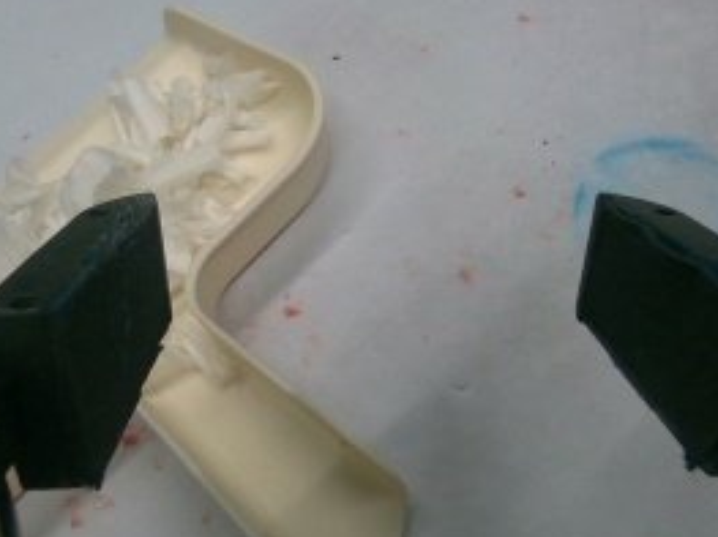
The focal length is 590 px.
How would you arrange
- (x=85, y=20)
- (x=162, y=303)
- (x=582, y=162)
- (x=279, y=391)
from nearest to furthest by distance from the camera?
(x=162, y=303) < (x=279, y=391) < (x=582, y=162) < (x=85, y=20)

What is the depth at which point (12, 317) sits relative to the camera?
0.219 ft

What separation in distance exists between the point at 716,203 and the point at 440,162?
70 millimetres

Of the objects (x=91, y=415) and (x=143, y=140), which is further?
(x=143, y=140)

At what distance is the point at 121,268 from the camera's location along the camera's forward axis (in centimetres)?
8.5

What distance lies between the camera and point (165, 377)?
149 millimetres

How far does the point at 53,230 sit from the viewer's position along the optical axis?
14.9 cm

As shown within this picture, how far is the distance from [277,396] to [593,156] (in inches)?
4.15

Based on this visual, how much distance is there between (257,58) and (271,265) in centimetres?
6.6

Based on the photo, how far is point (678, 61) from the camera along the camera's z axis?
0.174 metres

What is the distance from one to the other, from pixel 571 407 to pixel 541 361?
0.47 inches

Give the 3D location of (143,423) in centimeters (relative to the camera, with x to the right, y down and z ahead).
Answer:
(-5.3, 3.9, 14.4)

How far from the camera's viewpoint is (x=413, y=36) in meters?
0.200

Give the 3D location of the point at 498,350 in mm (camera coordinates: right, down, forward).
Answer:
(32, 19, 138)

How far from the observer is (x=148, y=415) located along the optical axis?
0.140 meters

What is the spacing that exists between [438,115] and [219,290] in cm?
8.4

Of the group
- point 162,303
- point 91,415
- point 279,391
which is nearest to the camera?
point 91,415

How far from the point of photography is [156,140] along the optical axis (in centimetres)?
17.9

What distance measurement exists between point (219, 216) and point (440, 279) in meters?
0.064

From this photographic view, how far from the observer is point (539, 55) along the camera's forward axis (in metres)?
0.185

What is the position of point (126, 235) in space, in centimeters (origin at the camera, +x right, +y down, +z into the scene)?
(-3.5, -0.5, 8.8)

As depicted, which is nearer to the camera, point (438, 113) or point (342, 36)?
point (438, 113)

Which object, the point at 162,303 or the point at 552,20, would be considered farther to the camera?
the point at 552,20
